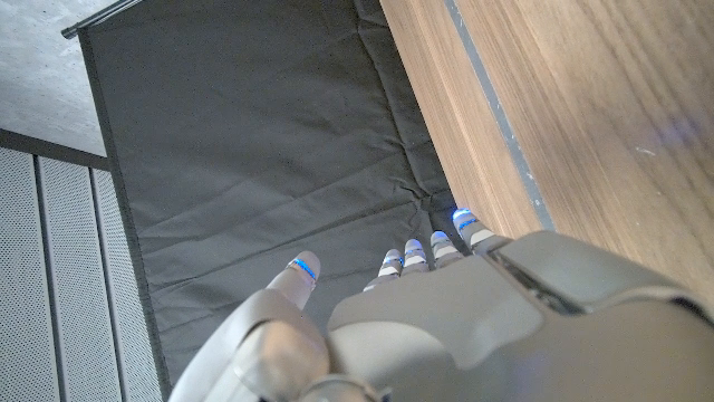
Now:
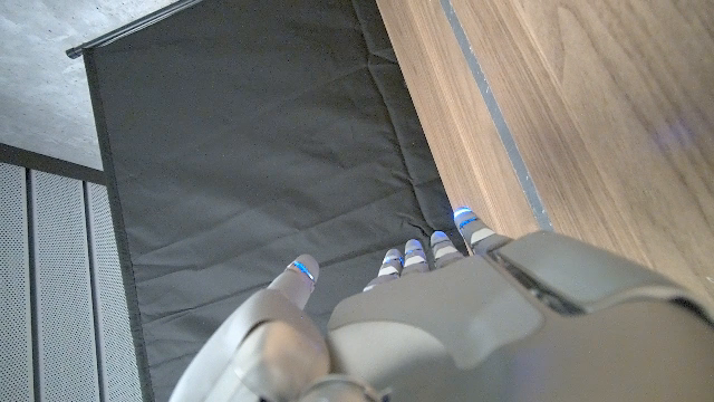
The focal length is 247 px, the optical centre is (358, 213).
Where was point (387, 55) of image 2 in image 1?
[377, 19]
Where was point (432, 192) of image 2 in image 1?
[423, 155]
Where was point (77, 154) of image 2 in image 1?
[81, 141]
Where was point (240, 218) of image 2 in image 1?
[238, 188]
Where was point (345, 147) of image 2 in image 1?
[337, 115]
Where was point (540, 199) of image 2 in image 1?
[510, 125]
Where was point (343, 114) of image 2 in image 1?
[334, 81]
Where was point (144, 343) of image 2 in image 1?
[153, 311]
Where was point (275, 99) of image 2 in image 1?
[267, 70]
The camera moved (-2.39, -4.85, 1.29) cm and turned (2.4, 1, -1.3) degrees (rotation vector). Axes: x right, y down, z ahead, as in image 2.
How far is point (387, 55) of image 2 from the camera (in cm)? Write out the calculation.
In image 1: (377, 19)
Lens distortion: small, but non-square pixels can throw off triangulation
Depth ≈ 58.4 cm
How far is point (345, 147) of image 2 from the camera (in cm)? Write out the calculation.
In image 1: (337, 115)
Lens distortion: small, but non-square pixels can throw off triangulation
Depth ≈ 57.9 cm
